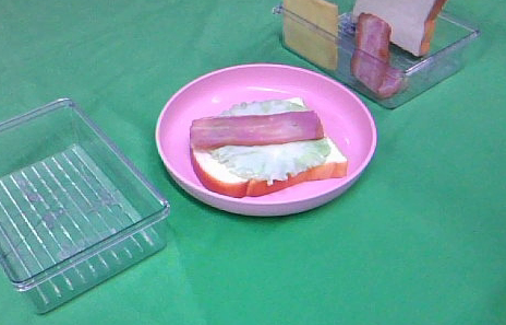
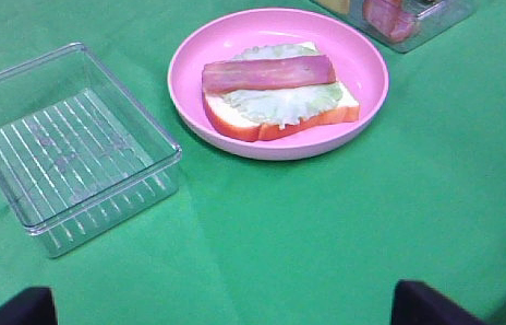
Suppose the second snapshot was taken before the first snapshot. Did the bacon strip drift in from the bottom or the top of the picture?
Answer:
the top
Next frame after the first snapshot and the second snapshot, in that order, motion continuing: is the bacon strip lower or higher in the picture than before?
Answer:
higher
